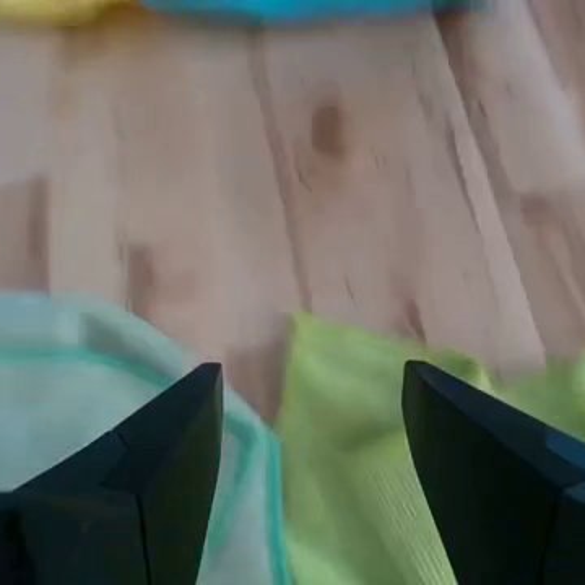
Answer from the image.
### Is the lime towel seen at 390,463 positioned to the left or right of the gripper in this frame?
right

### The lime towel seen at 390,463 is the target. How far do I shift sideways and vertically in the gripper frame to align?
The gripper should go 33 mm right and 68 mm down.

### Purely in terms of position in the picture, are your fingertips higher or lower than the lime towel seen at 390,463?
The fingertips are higher in the picture.

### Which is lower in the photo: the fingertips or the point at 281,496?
The point at 281,496 is lower in the photo.

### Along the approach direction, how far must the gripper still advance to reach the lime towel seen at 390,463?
60 mm in the pointing direction.

